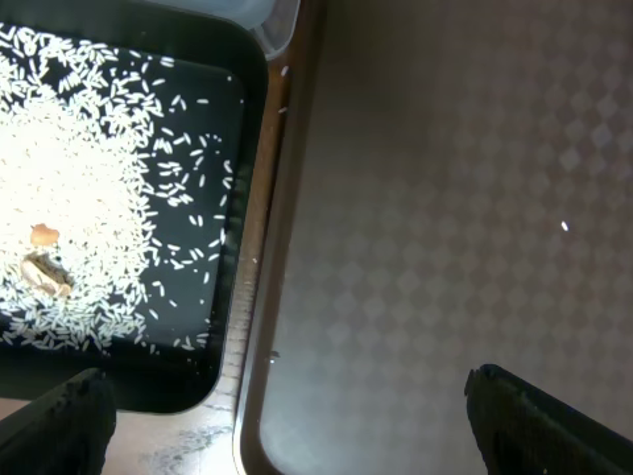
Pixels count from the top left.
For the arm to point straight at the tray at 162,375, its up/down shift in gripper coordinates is 100 millimeters down.
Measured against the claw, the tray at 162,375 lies left.
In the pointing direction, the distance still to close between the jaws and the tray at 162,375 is 108 millimeters.
